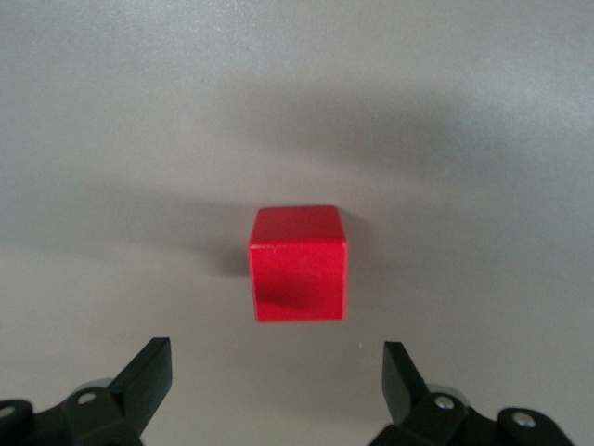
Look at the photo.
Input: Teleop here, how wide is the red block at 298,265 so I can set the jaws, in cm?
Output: 5.0 cm
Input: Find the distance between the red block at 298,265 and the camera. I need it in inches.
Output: 7.2 in
